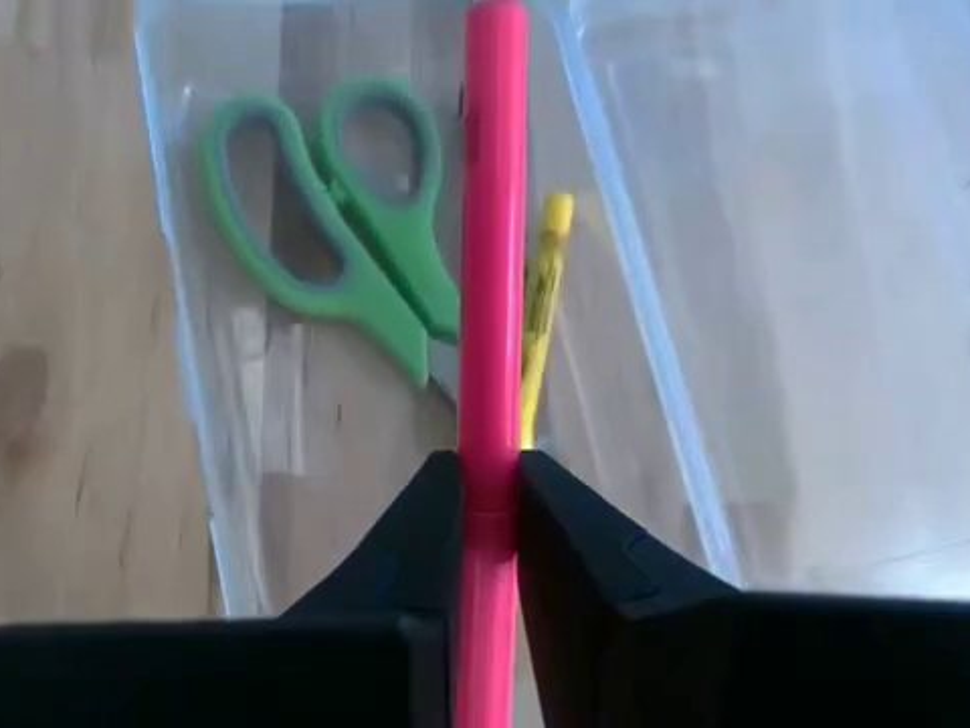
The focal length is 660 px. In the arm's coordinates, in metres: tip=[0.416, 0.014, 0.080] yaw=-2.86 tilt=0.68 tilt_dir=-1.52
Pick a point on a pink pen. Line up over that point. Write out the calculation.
Pink pen: pixel (496, 112)
Spot straight below the gripper: (406, 515)
Error right in the image ~ -0.007 m (measured parallel to the ground, though from here the point appears right of the landing spot)
Error up in the image ~ 0.046 m
Image right, in the arm's axes = (cos(yaw), sin(yaw)) = (cos(-2.86), sin(-2.86)) = (-0.961, -0.278)
Image up, in the arm's axes = (-sin(yaw), cos(yaw)) = (0.278, -0.961)
Move = error right * image right + error up * image up = -0.007 * (-0.961, -0.278) + 0.046 * (0.278, -0.961) = (0.020, -0.042) m
Goal = tip + move = (0.416, 0.014) + (0.020, -0.042) = (0.436, -0.028) m
Distance to move = sqrt(0.020**2 + (-0.042)**2) = 0.047 m
Already lined up (within 0.02 m)? 0.047 >= 0.02, so no
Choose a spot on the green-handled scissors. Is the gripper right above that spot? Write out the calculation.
Green-handled scissors: pixel (393, 292)
Spot straight below the gripper: (406, 515)
Error right in the image ~ -0.007 m
Error up in the image ~ 0.062 m
Image right, in the arm's axes = (cos(yaw), sin(yaw)) = (cos(-2.86), sin(-2.86)) = (-0.961, -0.278)
Image up, in the arm's axes = (-sin(yaw), cos(yaw)) = (0.278, -0.961)
Move = error right * image right + error up * image up = -0.007 * (-0.961, -0.278) + 0.062 * (0.278, -0.961) = (0.024, -0.058) m
Goal = tip + move = (0.416, 0.014) + (0.024, -0.058) = (0.440, -0.044) m
Distance to move = sqrt(0.024**2 + (-0.058)**2) = 0.063 m
Lined up (within 0.02 m)? 0.063 >= 0.02, so no
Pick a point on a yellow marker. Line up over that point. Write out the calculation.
Yellow marker: pixel (544, 269)
Spot straight below the gripper: (406, 515)
Error right in the image ~ 0.042 m
Error up in the image ~ 0.077 m
Image right, in the arm's axes = (cos(yaw), sin(yaw)) = (cos(-2.86), sin(-2.86)) = (-0.961, -0.278)
Image up, in the arm's axes = (-sin(yaw), cos(yaw)) = (0.278, -0.961)
Move = error right * image right + error up * image up = 0.042 * (-0.961, -0.278) + 0.077 * (0.278, -0.961) = (-0.019, -0.086) m
Goal = tip + move = (0.416, 0.014) + (-0.019, -0.086) = (0.397, -0.072) m
Distance to move = sqrt((-0.019)**2 + (-0.086)**2) = 0.088 m
Already lined up (within 0.02 m)? 0.088 >= 0.02, so no
